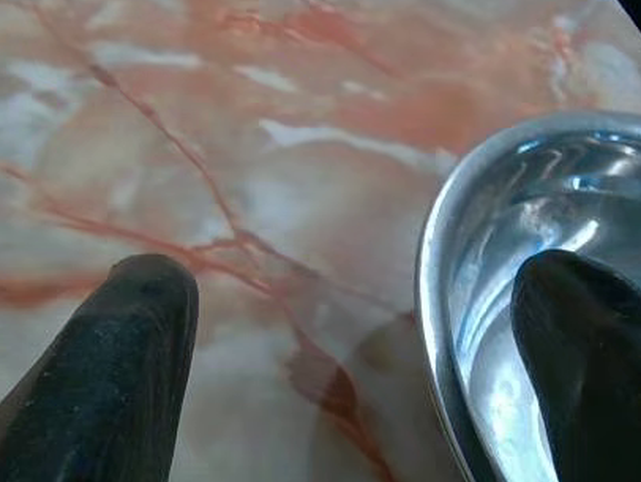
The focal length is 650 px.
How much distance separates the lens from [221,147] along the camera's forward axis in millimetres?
201

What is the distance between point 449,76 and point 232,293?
13.8 cm

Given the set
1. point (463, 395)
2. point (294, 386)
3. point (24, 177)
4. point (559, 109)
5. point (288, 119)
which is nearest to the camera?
point (463, 395)

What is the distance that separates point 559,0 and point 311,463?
27.1cm

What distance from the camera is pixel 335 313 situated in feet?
0.556

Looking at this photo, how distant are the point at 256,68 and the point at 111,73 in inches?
1.97

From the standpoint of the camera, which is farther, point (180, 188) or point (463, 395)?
point (180, 188)

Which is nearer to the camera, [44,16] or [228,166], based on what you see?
[228,166]

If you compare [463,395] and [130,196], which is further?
[130,196]

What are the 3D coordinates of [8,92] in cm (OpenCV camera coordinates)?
(-9.6, -4.5, 19.6)

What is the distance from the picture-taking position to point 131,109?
7.98 inches

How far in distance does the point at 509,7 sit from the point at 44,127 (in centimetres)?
21.7

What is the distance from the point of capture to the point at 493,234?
0.161 metres

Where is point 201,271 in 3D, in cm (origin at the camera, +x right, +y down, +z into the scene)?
(-3.2, 0.8, 16.9)

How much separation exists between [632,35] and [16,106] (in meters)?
0.276

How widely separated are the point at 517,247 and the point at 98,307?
118 mm

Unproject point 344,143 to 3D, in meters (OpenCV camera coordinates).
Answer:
(0.008, -0.032, 0.215)

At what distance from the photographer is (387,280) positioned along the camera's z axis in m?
0.180

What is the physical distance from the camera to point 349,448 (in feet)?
0.479

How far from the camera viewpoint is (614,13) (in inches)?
12.70

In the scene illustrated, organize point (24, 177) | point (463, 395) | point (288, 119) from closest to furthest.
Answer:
point (463, 395) < point (24, 177) < point (288, 119)

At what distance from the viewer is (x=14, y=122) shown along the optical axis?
0.620 feet

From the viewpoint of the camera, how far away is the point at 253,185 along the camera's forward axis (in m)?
0.193
